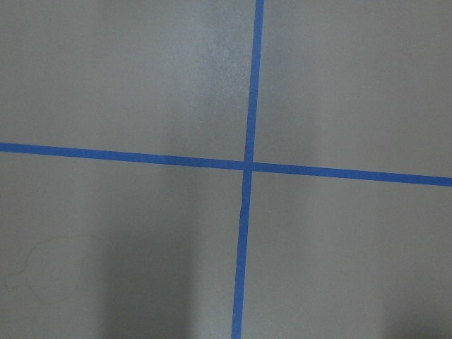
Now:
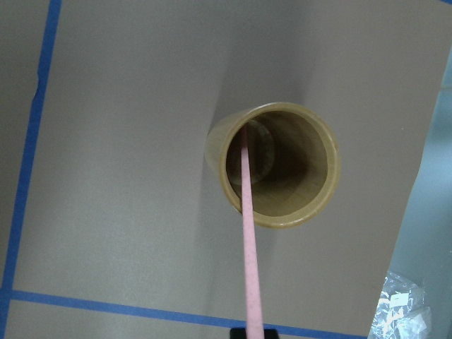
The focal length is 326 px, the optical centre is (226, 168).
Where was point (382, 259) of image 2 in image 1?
out of view
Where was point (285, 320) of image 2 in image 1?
out of view
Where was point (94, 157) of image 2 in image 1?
out of view
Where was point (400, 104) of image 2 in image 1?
out of view
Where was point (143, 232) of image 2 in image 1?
out of view
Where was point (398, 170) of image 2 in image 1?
out of view
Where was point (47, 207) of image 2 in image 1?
out of view
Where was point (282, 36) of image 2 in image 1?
[435, 261]
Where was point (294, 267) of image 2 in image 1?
out of view
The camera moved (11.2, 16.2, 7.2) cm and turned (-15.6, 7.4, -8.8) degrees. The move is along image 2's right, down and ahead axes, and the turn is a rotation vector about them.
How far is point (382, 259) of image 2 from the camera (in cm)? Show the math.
Same point in image 1: out of view, so can't triangulate
Depth by eye ≈ 37.9 cm
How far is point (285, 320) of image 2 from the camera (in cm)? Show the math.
Same point in image 1: out of view, so can't triangulate
Depth by eye ≈ 37.0 cm
